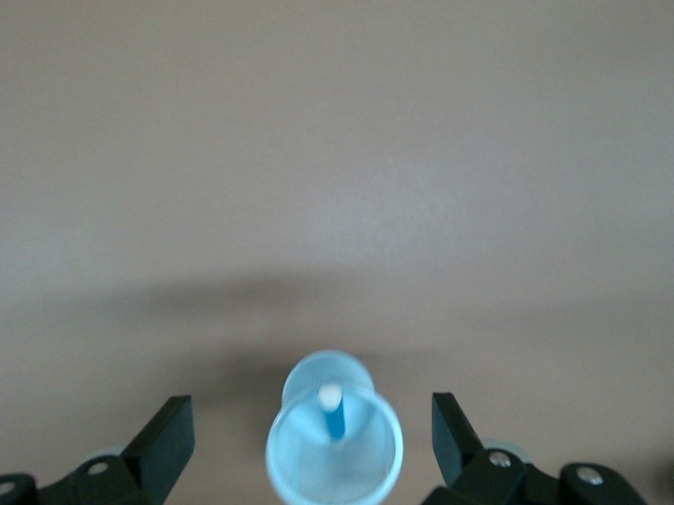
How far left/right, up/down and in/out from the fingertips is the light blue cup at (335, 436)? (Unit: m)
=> Right by 0.009 m / down by 0.115 m / forward by 0.169 m
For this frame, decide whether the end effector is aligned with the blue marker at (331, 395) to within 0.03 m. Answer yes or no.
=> No
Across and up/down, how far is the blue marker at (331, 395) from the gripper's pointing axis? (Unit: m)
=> Right by 0.006 m / down by 0.042 m
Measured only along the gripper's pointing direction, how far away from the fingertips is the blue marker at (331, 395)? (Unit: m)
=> 0.092 m
